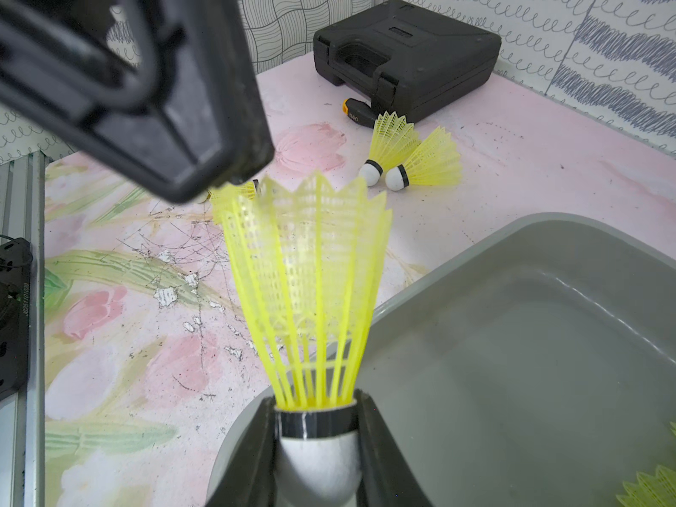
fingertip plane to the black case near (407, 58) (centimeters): 40
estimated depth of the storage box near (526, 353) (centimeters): 24
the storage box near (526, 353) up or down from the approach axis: down
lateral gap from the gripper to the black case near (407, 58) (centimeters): right by 13
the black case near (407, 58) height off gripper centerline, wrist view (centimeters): up by 13
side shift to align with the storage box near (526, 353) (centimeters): right by 18
